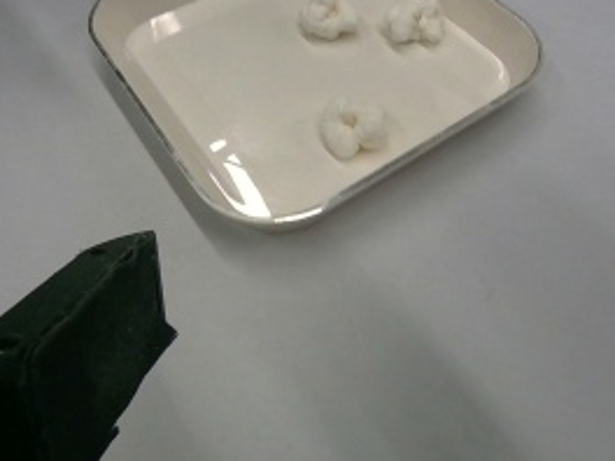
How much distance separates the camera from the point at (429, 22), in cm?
Approximately 21.4cm.
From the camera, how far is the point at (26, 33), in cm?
Approximately 24.1cm.
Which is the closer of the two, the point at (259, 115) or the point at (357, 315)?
The point at (357, 315).
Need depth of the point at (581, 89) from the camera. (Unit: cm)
Approximately 20.6cm.
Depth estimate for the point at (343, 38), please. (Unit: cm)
Approximately 22.5cm.
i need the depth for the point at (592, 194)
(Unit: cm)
Approximately 17.9cm.
